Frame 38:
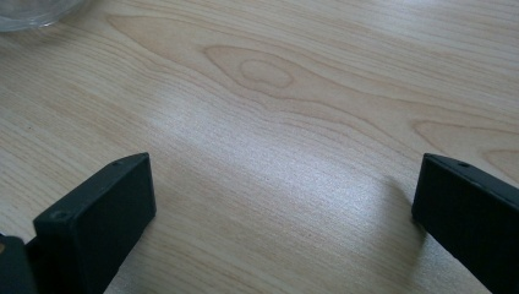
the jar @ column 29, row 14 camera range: 12.2 cm
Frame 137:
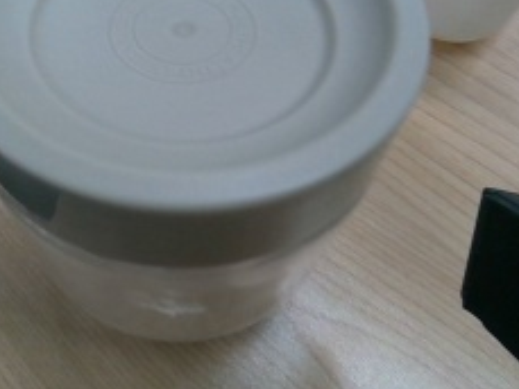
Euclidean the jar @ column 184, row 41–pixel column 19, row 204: 3.8 cm
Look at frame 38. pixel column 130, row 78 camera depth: 12.0 cm
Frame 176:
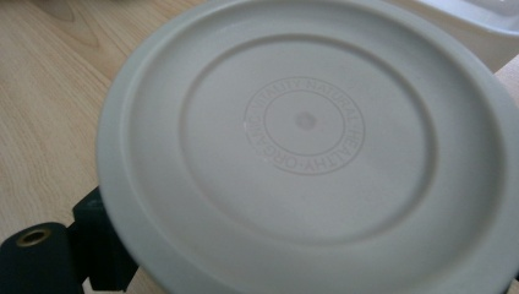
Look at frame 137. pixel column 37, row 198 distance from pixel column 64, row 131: 1.0 cm
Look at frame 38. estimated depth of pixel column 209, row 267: 8.8 cm
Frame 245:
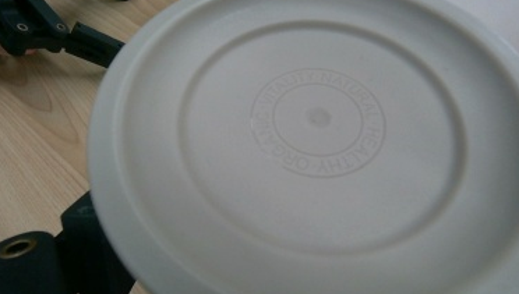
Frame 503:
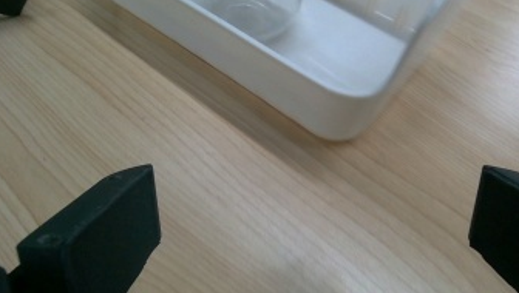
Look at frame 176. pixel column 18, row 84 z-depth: 16.7 cm
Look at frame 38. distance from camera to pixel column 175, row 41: 12.8 cm
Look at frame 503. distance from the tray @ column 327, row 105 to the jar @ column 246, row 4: 13.5 cm
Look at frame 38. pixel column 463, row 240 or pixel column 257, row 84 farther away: Pixel column 257, row 84
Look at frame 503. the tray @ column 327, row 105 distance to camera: 15.8 cm
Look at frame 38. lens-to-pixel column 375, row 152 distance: 10.4 cm
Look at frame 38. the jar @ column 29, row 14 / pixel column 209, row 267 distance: 13.9 cm
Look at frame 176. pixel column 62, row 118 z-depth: 15.4 cm
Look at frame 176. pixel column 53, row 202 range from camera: 12.9 cm
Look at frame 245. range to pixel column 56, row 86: 23.4 cm
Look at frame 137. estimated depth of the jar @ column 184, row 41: 8.2 cm
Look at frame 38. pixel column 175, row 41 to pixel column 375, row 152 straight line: 10.4 cm
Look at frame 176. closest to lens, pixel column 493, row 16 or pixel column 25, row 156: Pixel column 25, row 156
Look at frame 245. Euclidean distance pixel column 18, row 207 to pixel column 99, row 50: 11.3 cm
